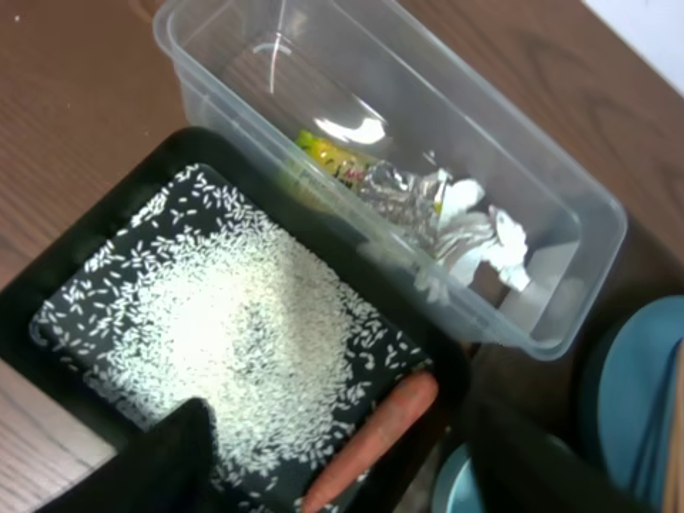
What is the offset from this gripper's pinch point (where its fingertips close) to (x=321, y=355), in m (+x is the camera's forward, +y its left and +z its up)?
(0.245, 0.013, -0.039)

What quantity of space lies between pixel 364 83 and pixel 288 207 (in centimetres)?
12.8

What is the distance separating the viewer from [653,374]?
16.42 inches

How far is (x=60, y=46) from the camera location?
13.14 inches

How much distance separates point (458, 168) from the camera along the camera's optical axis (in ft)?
1.28

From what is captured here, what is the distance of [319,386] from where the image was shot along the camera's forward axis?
1.100ft

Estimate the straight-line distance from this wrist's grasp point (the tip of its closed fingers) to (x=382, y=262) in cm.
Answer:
23.4

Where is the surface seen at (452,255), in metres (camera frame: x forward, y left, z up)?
(0.350, -0.083, 0.001)

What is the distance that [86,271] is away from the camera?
30.8 centimetres

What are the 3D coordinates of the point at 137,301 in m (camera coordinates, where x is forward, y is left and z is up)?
(0.313, 0.139, -0.031)

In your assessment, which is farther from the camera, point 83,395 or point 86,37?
point 86,37

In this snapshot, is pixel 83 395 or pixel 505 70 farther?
pixel 505 70

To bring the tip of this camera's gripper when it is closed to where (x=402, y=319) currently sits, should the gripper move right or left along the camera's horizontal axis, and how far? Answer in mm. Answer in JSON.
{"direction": "right", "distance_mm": 48}

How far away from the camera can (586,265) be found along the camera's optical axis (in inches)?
12.92

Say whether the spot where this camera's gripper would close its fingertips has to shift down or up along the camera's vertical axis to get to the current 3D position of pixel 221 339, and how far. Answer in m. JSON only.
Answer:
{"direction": "down", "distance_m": 0.024}

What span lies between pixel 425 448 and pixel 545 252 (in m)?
0.18

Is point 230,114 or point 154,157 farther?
point 154,157

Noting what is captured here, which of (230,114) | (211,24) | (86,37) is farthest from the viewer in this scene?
(86,37)

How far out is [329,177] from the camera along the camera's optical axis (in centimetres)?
27.0

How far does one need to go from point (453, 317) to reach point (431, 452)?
0.11 meters

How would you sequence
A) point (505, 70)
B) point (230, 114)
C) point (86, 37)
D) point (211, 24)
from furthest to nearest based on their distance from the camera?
point (505, 70) > point (86, 37) > point (211, 24) > point (230, 114)

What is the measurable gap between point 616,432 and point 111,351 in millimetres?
405

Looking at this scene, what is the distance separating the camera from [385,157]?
38.7 cm

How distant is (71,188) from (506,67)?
1.304 feet

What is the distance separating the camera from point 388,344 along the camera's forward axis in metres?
0.36

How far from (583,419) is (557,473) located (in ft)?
1.19

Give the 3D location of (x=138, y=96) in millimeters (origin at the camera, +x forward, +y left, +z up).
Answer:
(342, 152, 120)
